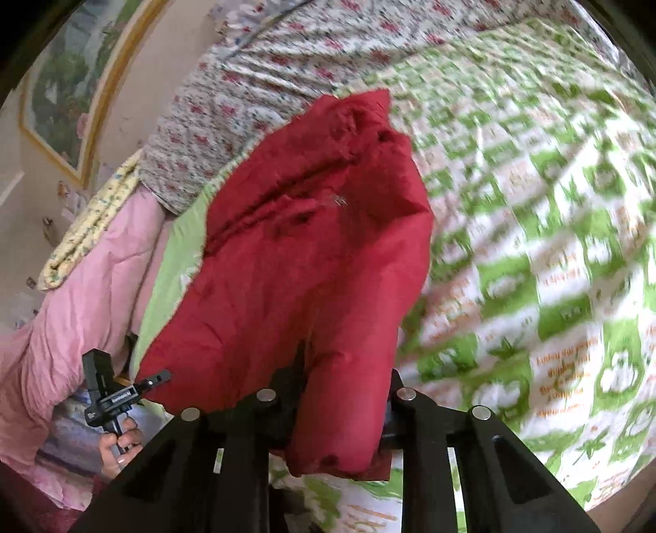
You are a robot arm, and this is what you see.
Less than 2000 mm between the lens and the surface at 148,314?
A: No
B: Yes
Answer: B: Yes
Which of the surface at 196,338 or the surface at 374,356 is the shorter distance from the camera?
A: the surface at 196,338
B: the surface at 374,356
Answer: B: the surface at 374,356
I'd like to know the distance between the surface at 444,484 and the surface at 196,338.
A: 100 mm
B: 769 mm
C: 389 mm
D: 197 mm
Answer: C: 389 mm
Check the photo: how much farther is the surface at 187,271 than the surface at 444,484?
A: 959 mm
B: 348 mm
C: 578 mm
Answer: C: 578 mm
